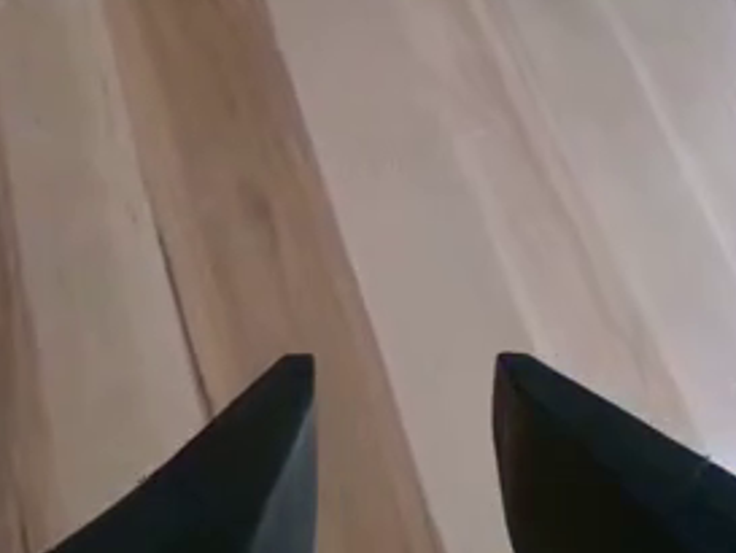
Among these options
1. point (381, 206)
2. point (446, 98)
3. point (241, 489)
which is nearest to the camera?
point (241, 489)

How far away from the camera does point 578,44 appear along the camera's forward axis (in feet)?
0.92

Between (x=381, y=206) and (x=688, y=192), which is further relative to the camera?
(x=688, y=192)

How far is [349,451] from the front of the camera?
0.18 meters

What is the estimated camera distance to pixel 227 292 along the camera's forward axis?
178 mm

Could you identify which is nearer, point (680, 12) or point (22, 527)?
point (22, 527)

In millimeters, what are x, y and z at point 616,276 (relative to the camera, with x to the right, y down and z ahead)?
(67, 0, 240)

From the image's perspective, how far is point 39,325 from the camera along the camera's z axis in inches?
6.12

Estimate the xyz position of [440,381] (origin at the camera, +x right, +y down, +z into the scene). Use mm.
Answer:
(16, 23, 195)

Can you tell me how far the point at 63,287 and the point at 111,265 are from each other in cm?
1.1

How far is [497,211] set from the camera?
8.98 inches

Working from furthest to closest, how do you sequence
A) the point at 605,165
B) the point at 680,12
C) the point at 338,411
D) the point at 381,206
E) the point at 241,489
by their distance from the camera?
1. the point at 680,12
2. the point at 605,165
3. the point at 381,206
4. the point at 338,411
5. the point at 241,489

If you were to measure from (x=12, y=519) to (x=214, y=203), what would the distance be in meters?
0.07

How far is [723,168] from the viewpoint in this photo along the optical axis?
0.955ft

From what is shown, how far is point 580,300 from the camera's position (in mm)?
229

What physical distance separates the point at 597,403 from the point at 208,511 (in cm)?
4.3

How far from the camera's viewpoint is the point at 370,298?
0.20 meters

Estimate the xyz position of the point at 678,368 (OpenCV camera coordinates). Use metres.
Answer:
(0.082, 0.024, 0.237)

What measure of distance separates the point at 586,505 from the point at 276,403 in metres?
0.03

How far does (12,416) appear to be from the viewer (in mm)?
147

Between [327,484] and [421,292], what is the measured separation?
53mm

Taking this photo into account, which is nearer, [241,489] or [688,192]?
[241,489]

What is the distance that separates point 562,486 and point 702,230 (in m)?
0.21
